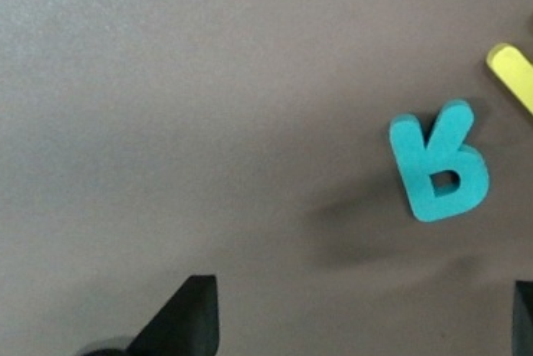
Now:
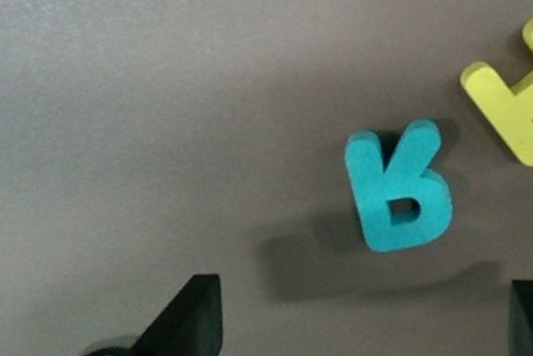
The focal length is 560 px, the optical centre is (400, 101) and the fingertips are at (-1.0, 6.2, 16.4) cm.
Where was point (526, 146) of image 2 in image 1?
out of view
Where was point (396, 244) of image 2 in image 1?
[441, 213]
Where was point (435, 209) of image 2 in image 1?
[473, 179]
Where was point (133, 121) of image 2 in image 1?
[200, 121]
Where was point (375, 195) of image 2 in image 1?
[418, 170]
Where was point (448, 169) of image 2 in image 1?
[482, 142]
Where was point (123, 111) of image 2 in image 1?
[190, 113]
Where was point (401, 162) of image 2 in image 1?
[439, 138]
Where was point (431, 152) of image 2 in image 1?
[466, 127]
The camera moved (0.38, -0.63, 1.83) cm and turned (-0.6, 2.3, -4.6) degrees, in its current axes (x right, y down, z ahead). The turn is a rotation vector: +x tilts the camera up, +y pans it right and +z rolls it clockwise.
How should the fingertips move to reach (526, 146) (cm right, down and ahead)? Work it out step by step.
Same point in image 1: out of view, so can't triangulate
Estimated depth ≈ 14.5 cm
Right of the camera = (x − centre x) × depth ÷ focal length = (526 − 400) × 14.5 ÷ 560 = 3.3 cm
Down from the camera = (y − centre y) × depth ÷ focal length = (146 − 101) × 14.5 ÷ 560 = 1.2 cm
From the fingertips = (right, down, depth) − fingertips = (3.3, 1.2, 14.5) − (-1.0, 6.2, 16.4) = (4.3, -5.0, -1.9) cm
Between the fingers? no
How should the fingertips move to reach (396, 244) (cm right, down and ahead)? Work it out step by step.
Same point in image 1: (441, 213)
Lens distortion: small
Without the rotation = (441, 213) rotated by (0.6, -2.3, 4.6) degrees = (410, 209)
Shift in y = 209 − 244 = -35 px
Pixels from centre = 209 − 101 = 108 px
Depth = (focal length × move down − pixels from centre × move ahead) ÷ shift = (560 × (-0.63) − 108 × 1.83) ÷ (-35) = (-352.8 − 197.64) ÷ (-35) = -550.44 ÷ (-35) = 15.7 cm
Right of the camera = (x − centre x) × depth ÷ focal length = (396 − 400) × 15.7 ÷ 560 = -0.1 cm
Down from the camera = (y − centre y) × depth ÷ focal length = (244 − 101) × 15.7 ÷ 560 = 4.0 cm
From the fingertips = (right, down, depth) − fingertips = (-0.1, 4.0, 15.7) − (-1.0, 6.2, 16.4) = (0.9, -2.2, -0.7) cm
Between the fingers? no
